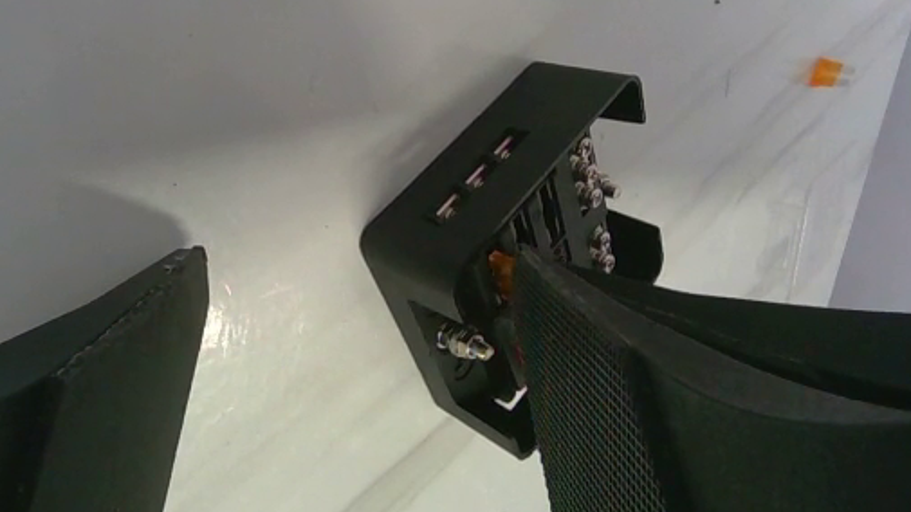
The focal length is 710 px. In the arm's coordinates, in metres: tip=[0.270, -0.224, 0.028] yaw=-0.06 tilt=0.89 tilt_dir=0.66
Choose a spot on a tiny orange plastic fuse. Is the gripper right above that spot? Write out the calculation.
Tiny orange plastic fuse: at (828, 69)
Spot straight below the gripper: (270, 225)
Offset right in the image ≈ 0.392 m
Offset up in the image ≈ -0.016 m (as if seen from straight overhead; perspective puts the point's pixel above the landing spot)
Image right, in the arm's axes = (cos(yaw), sin(yaw)) = (cos(-0.06), sin(-0.06)) = (0.998, -0.060)
Image up, in the arm's axes = (-sin(yaw), cos(yaw)) = (0.060, 0.998)
Move = offset right × image right + offset up × image up = 0.392 × (0.998, -0.060) + (-0.016) × (0.060, 0.998) = (0.390, -0.039) m
Target = tip + move = (0.270, -0.224) + (0.390, -0.039) = (0.660, -0.263) m
Length of the move = √(0.390² + (-0.039)²) = 0.392 m
Lined up (within 0.02 m)? 0.392 ≥ 0.02, so no
